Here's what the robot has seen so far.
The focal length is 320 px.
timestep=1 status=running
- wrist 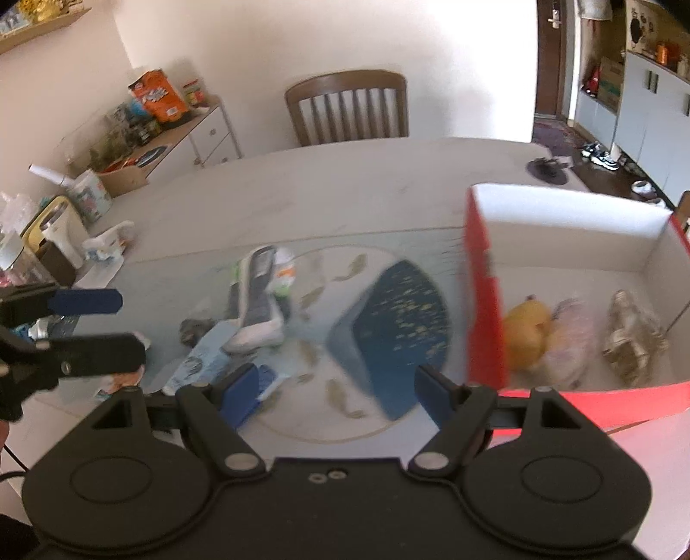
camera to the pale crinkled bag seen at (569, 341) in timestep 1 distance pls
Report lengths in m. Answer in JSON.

{"result_m": 0.210}

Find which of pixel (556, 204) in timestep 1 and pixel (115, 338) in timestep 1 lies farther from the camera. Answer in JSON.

{"result": "pixel (556, 204) in timestep 1"}

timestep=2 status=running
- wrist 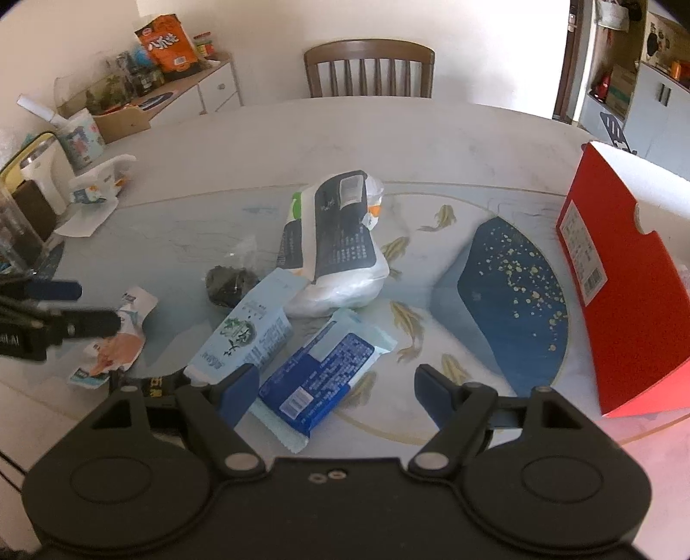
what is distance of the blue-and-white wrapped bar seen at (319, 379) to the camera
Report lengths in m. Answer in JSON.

{"result_m": 0.196}

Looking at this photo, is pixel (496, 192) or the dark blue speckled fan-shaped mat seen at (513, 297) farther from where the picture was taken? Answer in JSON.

{"result": "pixel (496, 192)"}

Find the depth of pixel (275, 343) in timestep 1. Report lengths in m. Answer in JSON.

{"result_m": 0.323}

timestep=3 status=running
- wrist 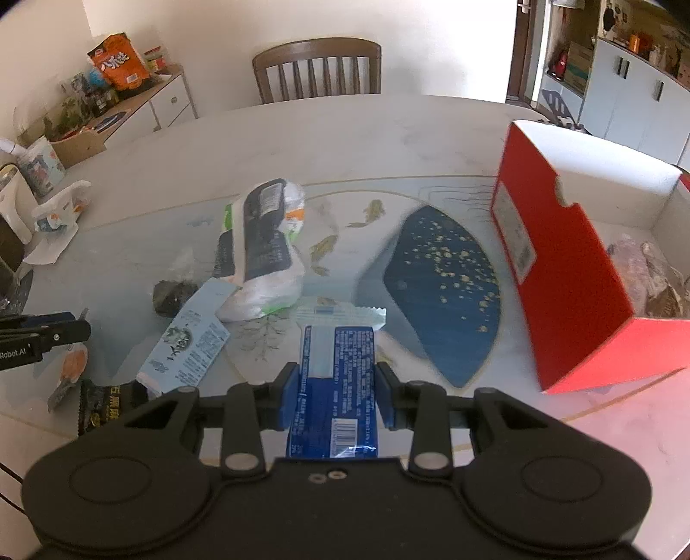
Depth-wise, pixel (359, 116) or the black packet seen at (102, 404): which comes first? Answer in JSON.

{"result": "black packet seen at (102, 404)"}

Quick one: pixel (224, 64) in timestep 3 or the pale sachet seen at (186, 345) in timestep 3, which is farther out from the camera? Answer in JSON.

{"result": "pixel (224, 64) in timestep 3"}

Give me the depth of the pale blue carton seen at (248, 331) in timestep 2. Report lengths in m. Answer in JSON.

{"result_m": 0.200}

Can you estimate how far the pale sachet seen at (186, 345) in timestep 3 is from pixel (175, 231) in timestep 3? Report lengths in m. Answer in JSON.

{"result_m": 0.184}

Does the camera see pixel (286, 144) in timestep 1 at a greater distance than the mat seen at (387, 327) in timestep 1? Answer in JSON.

{"result": true}

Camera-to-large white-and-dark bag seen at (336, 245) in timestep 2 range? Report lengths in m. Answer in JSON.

{"result_m": 0.215}

